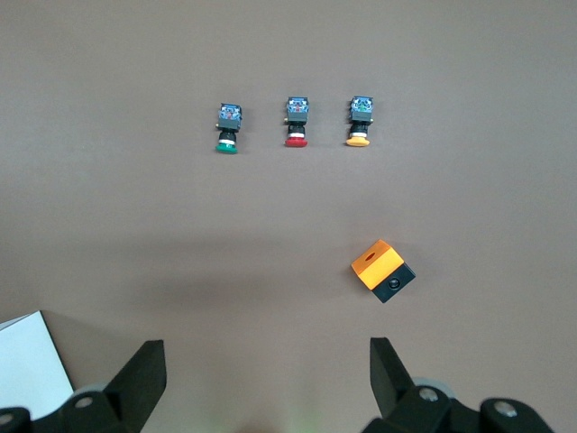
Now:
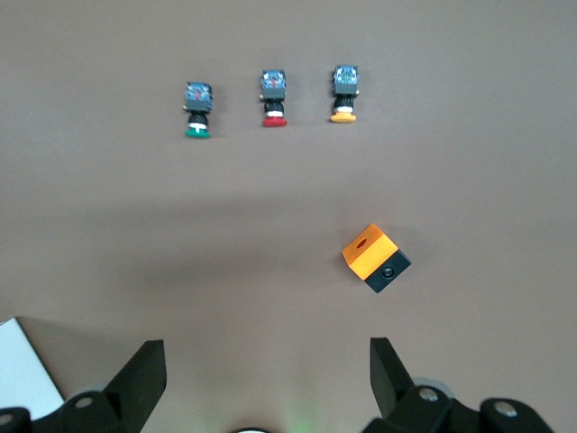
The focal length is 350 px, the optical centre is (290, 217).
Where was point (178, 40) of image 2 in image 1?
[215, 67]
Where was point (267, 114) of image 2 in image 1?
[290, 135]
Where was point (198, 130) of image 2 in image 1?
[228, 146]
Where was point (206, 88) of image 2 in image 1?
[237, 109]
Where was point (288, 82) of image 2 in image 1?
[311, 108]
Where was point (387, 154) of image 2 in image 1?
[396, 177]
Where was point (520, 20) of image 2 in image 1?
[516, 66]
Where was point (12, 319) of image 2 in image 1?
[37, 312]
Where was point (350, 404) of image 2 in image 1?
[352, 416]
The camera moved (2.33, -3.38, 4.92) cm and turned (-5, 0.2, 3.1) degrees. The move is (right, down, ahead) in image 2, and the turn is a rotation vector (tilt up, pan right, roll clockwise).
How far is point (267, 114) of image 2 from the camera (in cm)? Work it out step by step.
Same point in image 1: (290, 135)
Lens distortion: small
With the camera's turn undone = (290, 135) rotated by (5, -0.2, -3.1) degrees = (283, 102)
Parallax in x = 283 − 267 = 16 px
Pixels from centre = 283 − 290 = -7 px
Depth = (focal length × move right − pixels from centre × move ahead) / parallax = (350 × 2.33 − (-7) × 4.92) / 16 = (815.5 − (-34.44)) / 16 = 849.94 / 16 = 53.1 cm
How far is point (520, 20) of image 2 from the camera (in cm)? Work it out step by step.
Same point in image 1: (516, 66)
Lens distortion: small
With the camera's turn undone = (516, 66) rotated by (5, -0.2, -3.1) degrees = (515, 16)
Parallax in x = 515 − 520 = -5 px, too small to triangulate
Depth ≈ 51.7 cm
